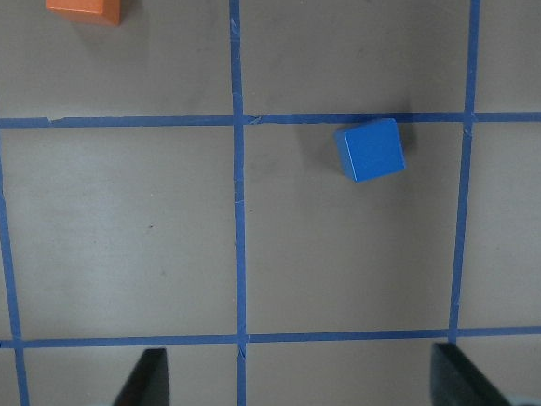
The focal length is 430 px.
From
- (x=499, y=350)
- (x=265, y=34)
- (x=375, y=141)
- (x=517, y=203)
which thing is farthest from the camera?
(x=499, y=350)

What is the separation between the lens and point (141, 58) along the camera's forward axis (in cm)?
42.5

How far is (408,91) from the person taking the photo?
1.453 ft

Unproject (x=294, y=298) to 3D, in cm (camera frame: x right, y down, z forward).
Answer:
(2.7, 10.5, 47.8)

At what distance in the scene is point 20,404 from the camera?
0.488 metres

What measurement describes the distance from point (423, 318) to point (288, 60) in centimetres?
31.9

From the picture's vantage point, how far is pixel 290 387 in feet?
1.633

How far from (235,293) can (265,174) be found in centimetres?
13.5

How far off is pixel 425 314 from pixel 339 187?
17.6 centimetres

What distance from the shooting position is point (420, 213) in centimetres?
46.7

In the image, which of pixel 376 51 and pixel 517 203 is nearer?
pixel 376 51

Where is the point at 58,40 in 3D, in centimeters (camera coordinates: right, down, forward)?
(-20.8, -15.9, 41.9)

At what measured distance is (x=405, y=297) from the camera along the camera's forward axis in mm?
484

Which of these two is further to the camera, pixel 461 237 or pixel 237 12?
pixel 461 237

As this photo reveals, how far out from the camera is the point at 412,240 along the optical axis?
1.550 feet

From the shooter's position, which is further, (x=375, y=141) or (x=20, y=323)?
(x=20, y=323)

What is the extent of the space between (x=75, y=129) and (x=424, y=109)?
35.6cm

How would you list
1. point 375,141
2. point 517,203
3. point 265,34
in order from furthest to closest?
1. point 517,203
2. point 265,34
3. point 375,141

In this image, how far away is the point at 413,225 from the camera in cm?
46.9

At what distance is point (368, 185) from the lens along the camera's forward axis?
459 mm

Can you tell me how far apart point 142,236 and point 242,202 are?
11.2 cm

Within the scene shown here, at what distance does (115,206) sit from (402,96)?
12.50 inches

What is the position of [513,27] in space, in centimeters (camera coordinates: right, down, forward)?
(24.5, -17.7, 43.6)
